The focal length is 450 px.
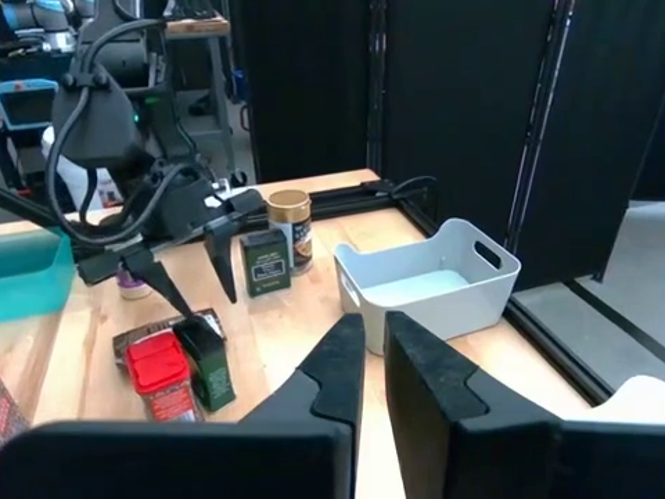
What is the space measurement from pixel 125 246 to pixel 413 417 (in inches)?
15.33

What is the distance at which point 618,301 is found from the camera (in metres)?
1.888

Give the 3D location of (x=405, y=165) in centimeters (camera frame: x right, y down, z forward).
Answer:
(24.1, -27.8, 149.2)

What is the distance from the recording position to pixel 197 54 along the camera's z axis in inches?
119.11

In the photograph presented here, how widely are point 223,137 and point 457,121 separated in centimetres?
204.4

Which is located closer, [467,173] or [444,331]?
[444,331]

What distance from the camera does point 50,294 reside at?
0.572 m

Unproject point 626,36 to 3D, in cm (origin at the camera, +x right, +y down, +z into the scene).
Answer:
(92.9, -67.2, 141.1)

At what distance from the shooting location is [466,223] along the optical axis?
597 millimetres

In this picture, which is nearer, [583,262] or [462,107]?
[462,107]

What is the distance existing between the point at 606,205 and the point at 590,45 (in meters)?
0.670

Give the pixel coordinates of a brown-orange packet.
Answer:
[147,337]

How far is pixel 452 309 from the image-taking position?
1.624ft

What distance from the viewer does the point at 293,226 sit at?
0.602 metres

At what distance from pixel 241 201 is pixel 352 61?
1.059 meters

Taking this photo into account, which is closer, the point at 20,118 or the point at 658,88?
the point at 658,88

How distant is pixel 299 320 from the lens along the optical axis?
0.560 m

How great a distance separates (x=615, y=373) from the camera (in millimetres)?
1550
